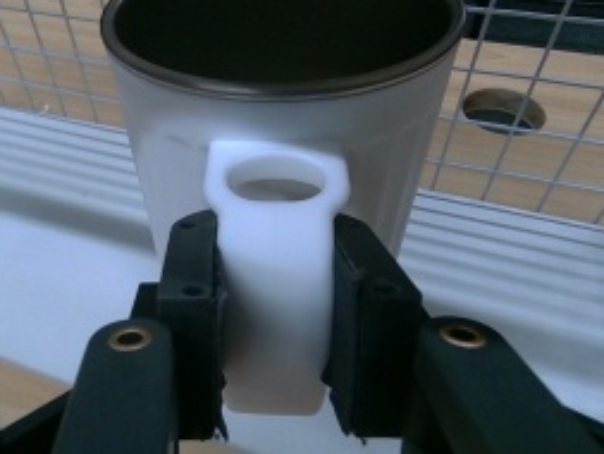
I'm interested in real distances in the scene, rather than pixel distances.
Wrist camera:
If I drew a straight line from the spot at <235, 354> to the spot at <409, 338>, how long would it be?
2.9 cm
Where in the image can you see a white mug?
<280, 108>
